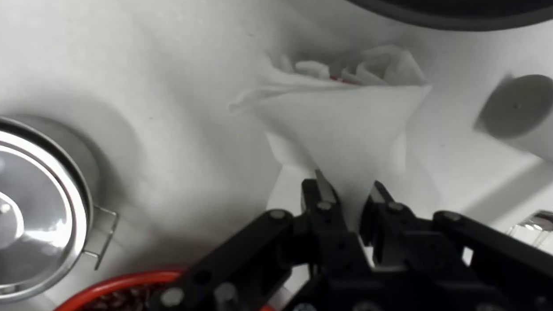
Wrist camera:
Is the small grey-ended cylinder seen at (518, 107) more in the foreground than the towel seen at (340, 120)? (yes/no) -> No.
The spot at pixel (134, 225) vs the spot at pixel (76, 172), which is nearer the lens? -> spot at pixel (76, 172)
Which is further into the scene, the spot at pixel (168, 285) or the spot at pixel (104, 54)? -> spot at pixel (104, 54)
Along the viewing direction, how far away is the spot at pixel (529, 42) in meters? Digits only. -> 0.220
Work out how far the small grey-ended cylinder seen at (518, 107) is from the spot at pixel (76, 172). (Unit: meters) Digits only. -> 0.265
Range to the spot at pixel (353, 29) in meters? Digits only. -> 0.208
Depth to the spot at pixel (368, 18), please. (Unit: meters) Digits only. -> 0.207
